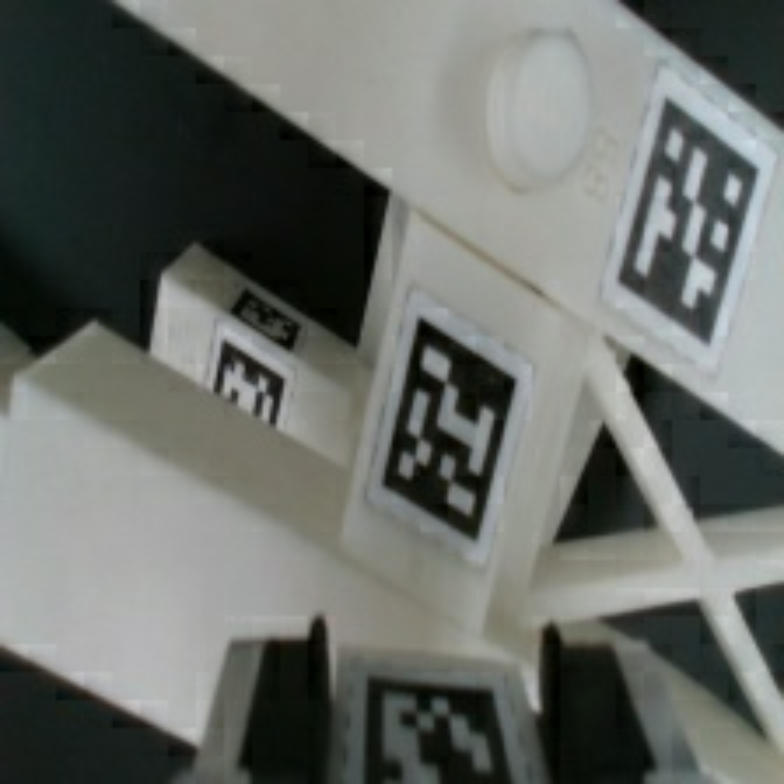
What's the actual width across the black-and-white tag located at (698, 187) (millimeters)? About 27 millimeters, judging by the image.
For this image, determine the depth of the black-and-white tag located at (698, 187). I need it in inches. Around 4 inches.
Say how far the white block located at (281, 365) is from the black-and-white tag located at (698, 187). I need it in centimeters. About 12 centimeters, straight-line.
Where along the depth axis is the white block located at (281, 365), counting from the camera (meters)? The camera is 0.18 meters from the white block located at (281, 365).
